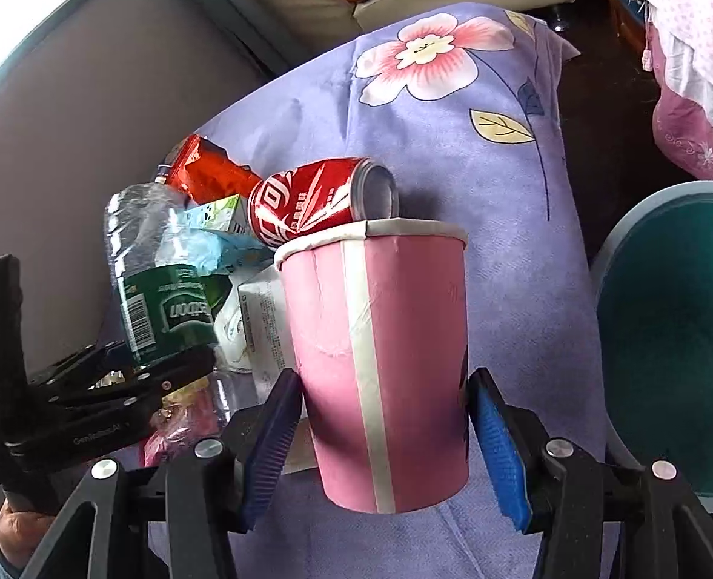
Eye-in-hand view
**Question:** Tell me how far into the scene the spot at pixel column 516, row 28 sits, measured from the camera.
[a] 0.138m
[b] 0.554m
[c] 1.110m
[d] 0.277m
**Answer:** [d]

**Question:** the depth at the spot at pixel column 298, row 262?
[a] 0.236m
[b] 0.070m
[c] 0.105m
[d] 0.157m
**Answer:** [c]

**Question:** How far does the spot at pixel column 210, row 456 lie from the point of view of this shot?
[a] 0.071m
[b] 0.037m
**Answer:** [a]

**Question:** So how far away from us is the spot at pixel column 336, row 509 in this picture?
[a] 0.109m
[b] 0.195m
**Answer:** [b]

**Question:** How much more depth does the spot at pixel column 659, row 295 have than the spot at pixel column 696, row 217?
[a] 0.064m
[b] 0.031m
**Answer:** [a]

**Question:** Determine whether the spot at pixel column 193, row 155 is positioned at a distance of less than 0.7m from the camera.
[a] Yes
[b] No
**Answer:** [a]

